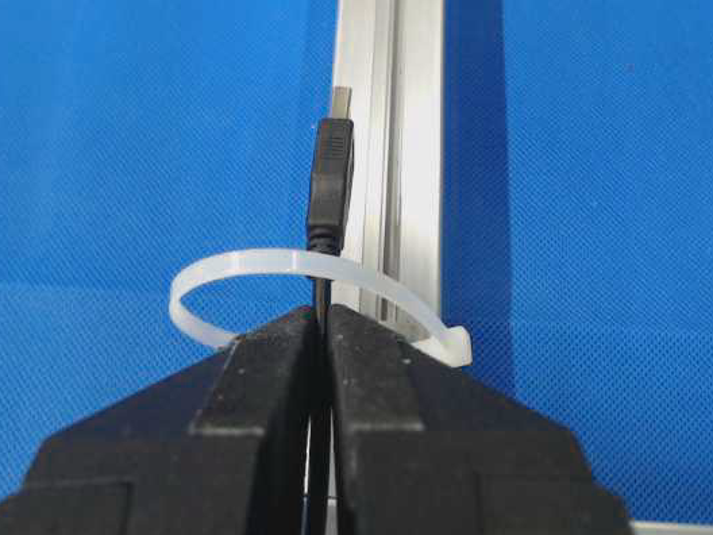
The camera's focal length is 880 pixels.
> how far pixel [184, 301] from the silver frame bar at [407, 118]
Close to 7.3 centimeters.
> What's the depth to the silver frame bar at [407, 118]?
It's roughly 22.4 centimeters from the lens.
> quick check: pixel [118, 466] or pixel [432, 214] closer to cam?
The closer one is pixel [118, 466].
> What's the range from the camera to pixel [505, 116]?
Roughly 25.4 centimeters.
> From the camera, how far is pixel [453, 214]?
Somewhere near 23.9 centimeters.
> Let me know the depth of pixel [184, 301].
Pixel [184, 301] sits about 22.3 centimeters away.
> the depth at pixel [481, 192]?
That's 24.3 centimeters.
